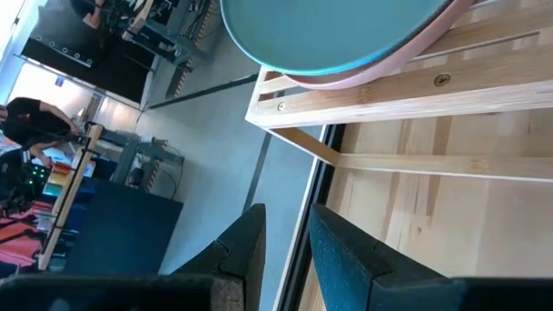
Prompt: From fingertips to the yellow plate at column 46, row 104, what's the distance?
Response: Not in frame

Prompt: Locate a pinkish plate and estimate the distance from the camera (mm).
Response: column 399, row 55, 184 mm

